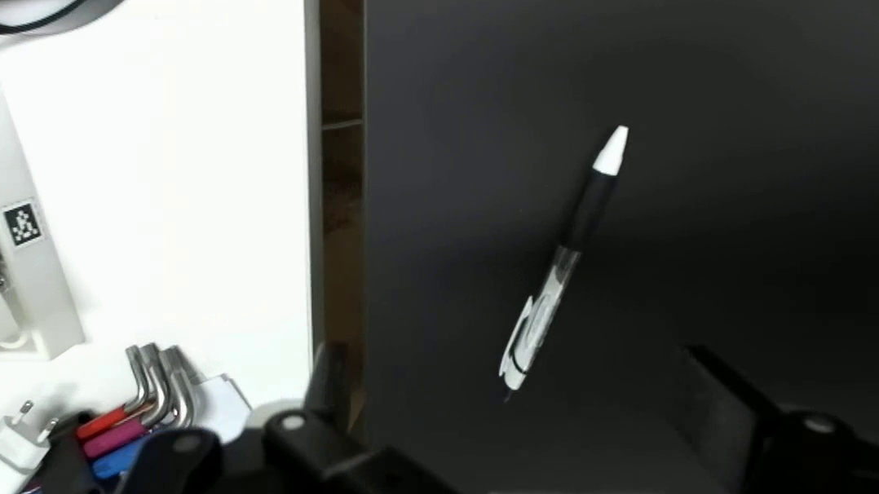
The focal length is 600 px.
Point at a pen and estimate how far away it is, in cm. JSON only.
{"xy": [541, 306], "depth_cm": 27.7}
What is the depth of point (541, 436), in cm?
31.1
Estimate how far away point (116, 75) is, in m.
0.31
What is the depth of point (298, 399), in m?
0.37
